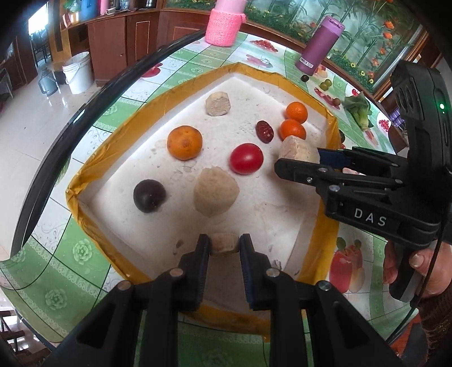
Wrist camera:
<question>Sliding a ruler held flat across the picture from its top edge downward, which of the red tomato at pixel (247, 157) or the purple bottle at pixel (308, 56) does the ruler reach first?
A. the purple bottle
B. the red tomato</question>
<answer>A. the purple bottle</answer>
<question>If pixels are streamed from the bottom row upward, does the red tomato at pixel (247, 157) arrive before the purple bottle at pixel (308, 56)?
A. yes
B. no</question>
<answer>A. yes</answer>
<question>If pixel size alone were used to judge real size, would that method underestimate or overestimate the purple bottle at pixel (308, 56) relative to the red date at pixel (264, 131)?
A. underestimate
B. overestimate</question>
<answer>A. underestimate</answer>
<question>Does the purple bottle at pixel (308, 56) appear somewhere other than left of the photo's centre?
A. yes
B. no</question>
<answer>A. yes</answer>
